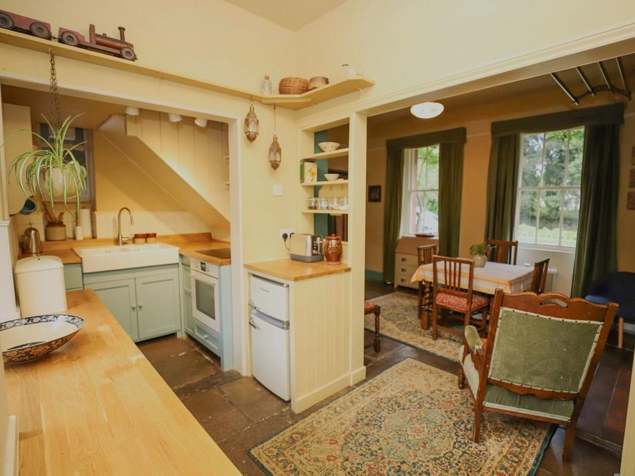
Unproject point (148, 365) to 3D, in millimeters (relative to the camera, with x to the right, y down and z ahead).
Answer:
(-645, 488, 1308)

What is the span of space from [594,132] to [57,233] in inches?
226

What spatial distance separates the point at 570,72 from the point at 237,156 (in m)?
3.42

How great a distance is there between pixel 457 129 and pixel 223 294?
3960 mm

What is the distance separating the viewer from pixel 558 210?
160 inches

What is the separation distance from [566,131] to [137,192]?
5.11 m

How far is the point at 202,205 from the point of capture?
3.81 meters

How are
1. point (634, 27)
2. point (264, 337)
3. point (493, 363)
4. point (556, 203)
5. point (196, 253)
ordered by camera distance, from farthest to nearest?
point (556, 203) > point (196, 253) > point (264, 337) > point (493, 363) > point (634, 27)

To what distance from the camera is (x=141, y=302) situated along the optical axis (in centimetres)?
323

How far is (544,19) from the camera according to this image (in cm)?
149

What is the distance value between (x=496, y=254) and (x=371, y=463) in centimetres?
331

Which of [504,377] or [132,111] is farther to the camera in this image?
[132,111]

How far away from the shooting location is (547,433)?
1971mm

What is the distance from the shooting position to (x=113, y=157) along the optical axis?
12.4ft

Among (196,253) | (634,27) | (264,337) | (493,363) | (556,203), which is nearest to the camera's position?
(634,27)

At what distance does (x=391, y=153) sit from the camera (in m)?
5.63

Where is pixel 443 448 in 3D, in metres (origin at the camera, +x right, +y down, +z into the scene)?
(0.72, 1.19, 1.86)

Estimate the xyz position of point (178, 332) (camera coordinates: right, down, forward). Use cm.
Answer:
(-141, 97, 349)

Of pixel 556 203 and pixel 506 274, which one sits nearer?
pixel 506 274

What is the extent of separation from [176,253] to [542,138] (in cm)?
456

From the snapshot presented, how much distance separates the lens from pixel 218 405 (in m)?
2.33

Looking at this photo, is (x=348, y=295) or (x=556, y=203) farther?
(x=556, y=203)

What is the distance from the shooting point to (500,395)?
1.83 meters
